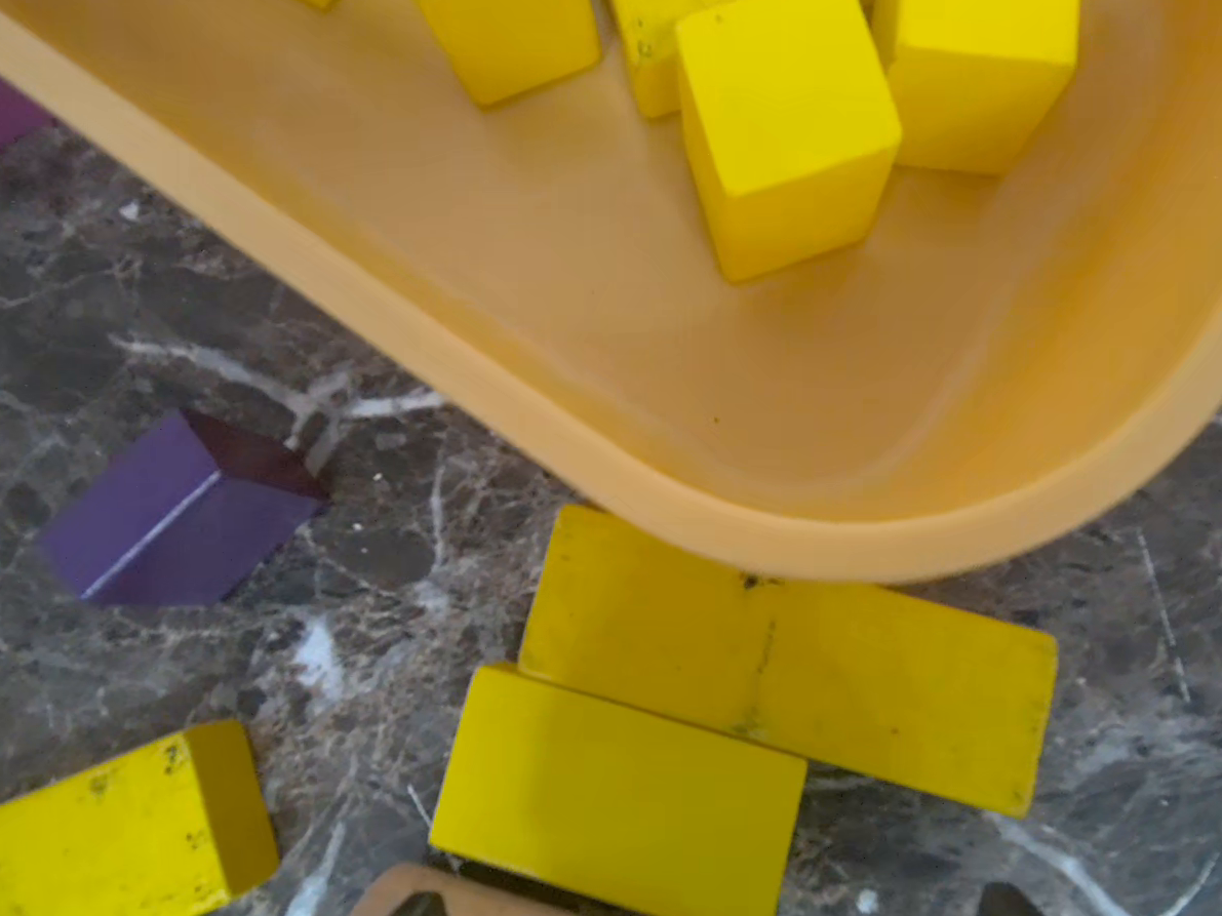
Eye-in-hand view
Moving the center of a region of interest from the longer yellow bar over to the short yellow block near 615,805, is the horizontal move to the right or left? left
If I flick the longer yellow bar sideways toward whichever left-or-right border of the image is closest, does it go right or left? right
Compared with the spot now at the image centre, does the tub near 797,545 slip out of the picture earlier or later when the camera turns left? earlier
